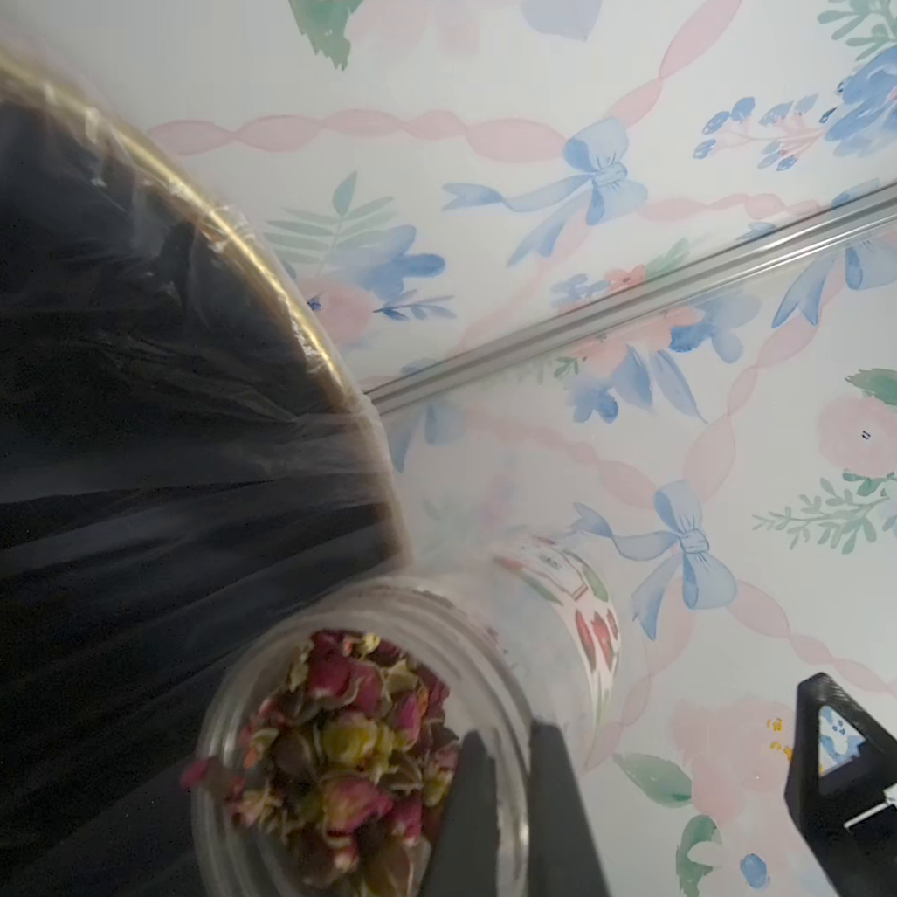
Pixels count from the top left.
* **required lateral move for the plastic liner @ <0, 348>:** Left
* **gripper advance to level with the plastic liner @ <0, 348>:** 10.2 cm
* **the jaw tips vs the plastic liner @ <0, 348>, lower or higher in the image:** Lower
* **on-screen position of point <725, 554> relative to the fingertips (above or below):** Above
